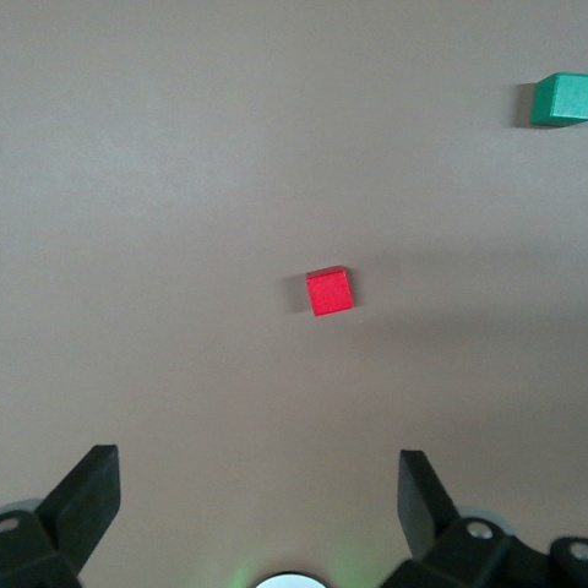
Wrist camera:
The approach depth from the fingertips to the red block is about 0.429 meters.
The lateral and vertical move bringing the gripper in line with the red block is 0.057 meters to the right and 0.043 meters up.
